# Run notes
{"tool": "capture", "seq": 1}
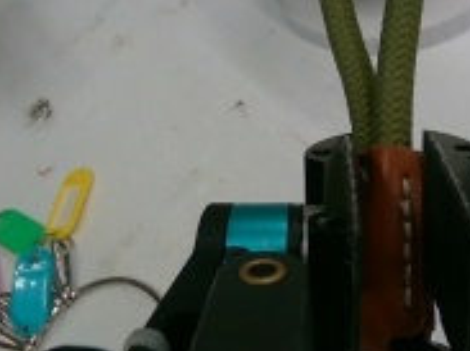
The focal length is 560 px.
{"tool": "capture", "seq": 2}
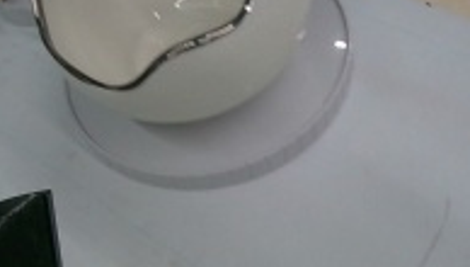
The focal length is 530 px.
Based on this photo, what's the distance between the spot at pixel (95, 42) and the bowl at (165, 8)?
0.047 m
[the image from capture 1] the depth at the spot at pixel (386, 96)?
0.101 m
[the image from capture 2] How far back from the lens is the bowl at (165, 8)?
0.314 m
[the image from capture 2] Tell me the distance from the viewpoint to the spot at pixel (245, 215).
0.264 m
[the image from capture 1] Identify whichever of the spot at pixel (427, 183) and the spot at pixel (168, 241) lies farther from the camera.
the spot at pixel (168, 241)
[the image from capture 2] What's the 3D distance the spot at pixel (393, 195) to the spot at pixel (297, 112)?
0.064 m
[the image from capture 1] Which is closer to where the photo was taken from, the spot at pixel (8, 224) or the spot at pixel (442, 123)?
the spot at pixel (442, 123)
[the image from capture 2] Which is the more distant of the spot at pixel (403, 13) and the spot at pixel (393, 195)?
the spot at pixel (403, 13)
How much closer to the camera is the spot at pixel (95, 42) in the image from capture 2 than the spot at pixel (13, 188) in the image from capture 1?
0.096 m
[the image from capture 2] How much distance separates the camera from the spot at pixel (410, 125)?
0.275 m
